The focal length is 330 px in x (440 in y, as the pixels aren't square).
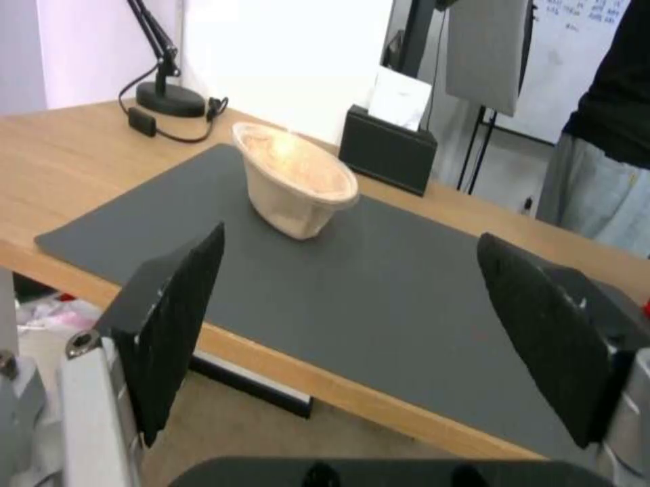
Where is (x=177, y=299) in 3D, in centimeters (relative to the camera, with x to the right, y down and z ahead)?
(-4.2, 1.2, 9.5)

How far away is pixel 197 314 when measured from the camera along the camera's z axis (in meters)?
0.108

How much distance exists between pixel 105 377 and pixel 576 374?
0.113m

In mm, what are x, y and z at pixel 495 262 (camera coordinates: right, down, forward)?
(61, 4, 115)

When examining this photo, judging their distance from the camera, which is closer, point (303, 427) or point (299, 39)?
point (299, 39)

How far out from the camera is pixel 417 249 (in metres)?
0.491

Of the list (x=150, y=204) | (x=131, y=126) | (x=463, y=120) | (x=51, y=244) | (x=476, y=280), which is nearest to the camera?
(x=51, y=244)

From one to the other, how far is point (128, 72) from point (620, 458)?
1095 millimetres

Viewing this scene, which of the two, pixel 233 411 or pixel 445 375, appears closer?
pixel 445 375

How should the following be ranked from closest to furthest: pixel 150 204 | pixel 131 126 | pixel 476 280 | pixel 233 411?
1. pixel 150 204
2. pixel 476 280
3. pixel 131 126
4. pixel 233 411

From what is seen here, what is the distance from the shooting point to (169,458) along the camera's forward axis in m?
1.024

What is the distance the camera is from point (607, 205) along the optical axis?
1.111 metres

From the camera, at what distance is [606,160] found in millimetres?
1095

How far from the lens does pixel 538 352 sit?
0.097 metres

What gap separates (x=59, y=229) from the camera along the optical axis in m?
0.317

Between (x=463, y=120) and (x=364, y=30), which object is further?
(x=463, y=120)

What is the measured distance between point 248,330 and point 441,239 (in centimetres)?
37.5

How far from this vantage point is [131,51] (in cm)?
88.0

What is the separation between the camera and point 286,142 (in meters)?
0.512

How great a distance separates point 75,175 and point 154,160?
0.107 metres

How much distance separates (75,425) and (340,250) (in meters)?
0.379

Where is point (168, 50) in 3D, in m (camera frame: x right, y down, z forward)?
(-0.332, -0.315, 0.701)

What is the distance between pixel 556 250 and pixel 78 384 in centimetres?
79.0
